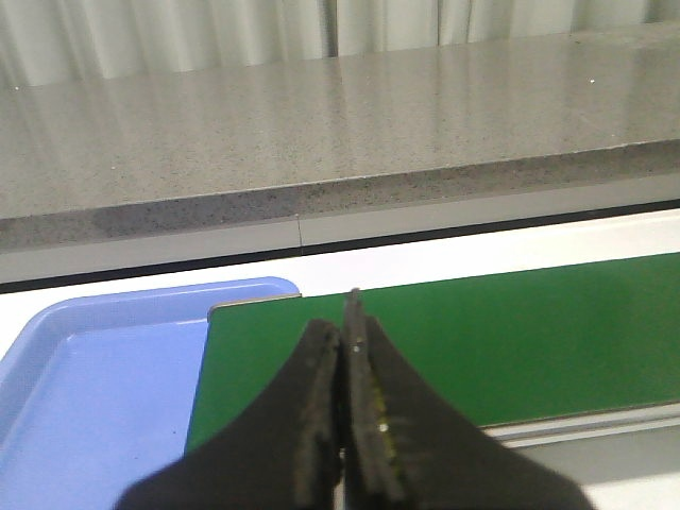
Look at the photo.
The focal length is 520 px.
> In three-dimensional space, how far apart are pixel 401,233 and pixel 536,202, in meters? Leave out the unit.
0.161
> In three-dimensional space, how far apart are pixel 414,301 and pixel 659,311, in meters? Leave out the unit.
0.178
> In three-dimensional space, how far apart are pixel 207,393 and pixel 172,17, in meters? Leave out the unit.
0.919
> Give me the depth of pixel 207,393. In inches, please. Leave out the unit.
14.3
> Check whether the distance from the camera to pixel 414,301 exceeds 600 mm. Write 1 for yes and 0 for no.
0
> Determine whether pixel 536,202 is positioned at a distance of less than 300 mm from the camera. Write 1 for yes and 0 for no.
0
